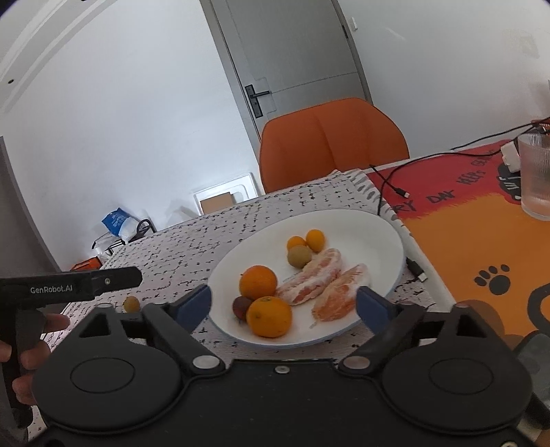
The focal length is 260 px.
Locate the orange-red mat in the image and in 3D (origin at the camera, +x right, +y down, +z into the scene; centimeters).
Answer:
(481, 234), at (24.0, 0.8, 24.1)

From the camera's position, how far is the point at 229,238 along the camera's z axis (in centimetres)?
43.3

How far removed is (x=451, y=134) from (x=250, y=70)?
1279 millimetres

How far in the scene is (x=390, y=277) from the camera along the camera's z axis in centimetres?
19.4

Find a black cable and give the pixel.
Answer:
[399, 190]

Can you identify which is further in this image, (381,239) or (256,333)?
(381,239)

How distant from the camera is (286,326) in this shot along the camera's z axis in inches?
7.96

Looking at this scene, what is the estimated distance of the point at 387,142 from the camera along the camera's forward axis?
0.726 m

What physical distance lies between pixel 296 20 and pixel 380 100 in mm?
785

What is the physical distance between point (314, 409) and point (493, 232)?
31.6 cm

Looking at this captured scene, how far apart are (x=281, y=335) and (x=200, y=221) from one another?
42.7 centimetres

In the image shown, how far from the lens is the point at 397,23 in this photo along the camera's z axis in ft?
2.551

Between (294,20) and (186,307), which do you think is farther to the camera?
(294,20)

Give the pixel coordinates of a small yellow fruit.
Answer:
(131, 303)

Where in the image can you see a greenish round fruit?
(299, 257)

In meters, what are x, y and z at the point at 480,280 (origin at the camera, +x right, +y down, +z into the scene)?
(0.191, 0.052, 0.191)

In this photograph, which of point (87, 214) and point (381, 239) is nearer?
point (381, 239)

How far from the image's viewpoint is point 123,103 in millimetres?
1497

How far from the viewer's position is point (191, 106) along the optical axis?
5.097 ft

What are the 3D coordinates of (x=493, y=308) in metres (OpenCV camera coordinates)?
(0.184, 0.070, 0.159)

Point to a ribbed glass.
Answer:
(535, 175)

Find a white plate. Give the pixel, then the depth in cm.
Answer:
(361, 227), 28.3 cm

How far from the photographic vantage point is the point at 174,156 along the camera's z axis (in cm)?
171.3
